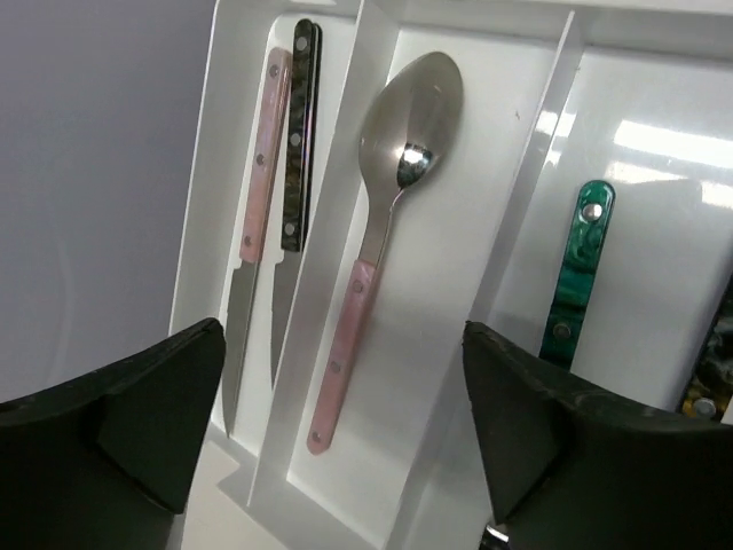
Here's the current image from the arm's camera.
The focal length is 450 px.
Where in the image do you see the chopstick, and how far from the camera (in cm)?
I can't tell, because I don't see any chopstick.
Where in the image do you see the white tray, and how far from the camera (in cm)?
column 522, row 218, 18.1 centimeters
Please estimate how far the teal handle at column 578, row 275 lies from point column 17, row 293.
~26.2 centimeters
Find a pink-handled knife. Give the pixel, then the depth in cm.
column 258, row 229, 25.6 centimeters
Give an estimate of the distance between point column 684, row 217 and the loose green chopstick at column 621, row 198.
No loose green chopstick in view, so I can't say.
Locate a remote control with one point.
I'd need a view that shows the remote control, and this one doesn't.
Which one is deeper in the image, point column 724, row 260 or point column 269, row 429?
Farther: point column 269, row 429
